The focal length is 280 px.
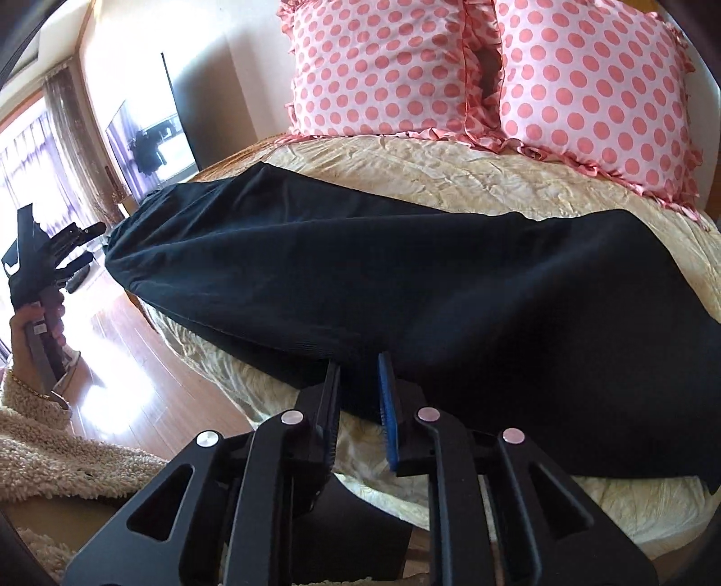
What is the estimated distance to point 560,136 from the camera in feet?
0.968

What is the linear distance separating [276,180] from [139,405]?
55.34 inches

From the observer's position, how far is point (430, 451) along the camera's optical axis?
0.065m

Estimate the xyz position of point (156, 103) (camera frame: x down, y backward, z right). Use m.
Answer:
(-1.930, -1.738, -2.068)

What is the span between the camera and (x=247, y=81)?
663 mm

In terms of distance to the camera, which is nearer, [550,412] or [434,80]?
[550,412]

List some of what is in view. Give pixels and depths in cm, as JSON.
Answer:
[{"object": "pink spotted pillows", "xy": [383, 66], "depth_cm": 39.4}, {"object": "long black cloth pants", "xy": [406, 279], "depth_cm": 17.2}]

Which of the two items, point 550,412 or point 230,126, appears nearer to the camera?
point 550,412

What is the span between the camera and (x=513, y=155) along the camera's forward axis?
34.0 centimetres

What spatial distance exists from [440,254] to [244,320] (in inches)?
5.26

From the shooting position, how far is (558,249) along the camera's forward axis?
0.172 m

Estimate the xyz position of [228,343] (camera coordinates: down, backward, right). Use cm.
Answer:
(3.3, -16.8, -8.7)

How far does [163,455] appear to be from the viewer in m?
0.811

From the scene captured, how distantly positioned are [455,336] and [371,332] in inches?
1.78

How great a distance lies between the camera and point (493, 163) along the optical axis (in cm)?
32.3

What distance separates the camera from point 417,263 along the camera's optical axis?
0.177 metres

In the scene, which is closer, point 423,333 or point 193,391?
point 423,333

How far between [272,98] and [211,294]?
31.18 inches
